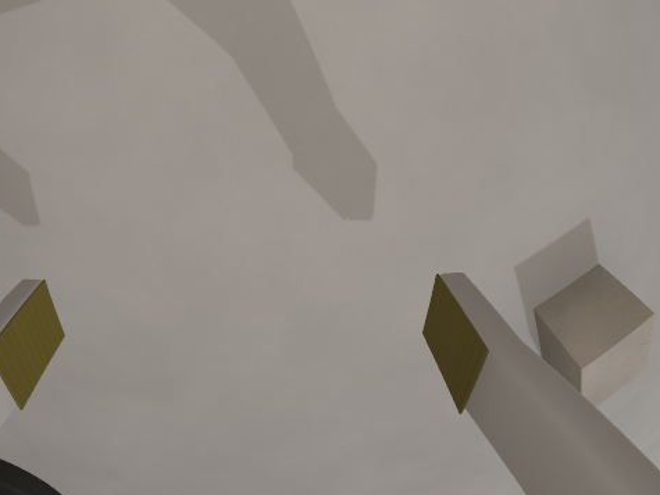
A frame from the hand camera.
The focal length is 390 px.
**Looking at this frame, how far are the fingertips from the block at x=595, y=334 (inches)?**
5.3

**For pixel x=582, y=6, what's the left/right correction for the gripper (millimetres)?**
right by 117

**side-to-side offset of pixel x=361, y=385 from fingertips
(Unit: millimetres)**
right by 49

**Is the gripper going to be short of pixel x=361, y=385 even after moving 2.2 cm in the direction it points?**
Yes

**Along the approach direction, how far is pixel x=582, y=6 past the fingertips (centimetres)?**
3.4

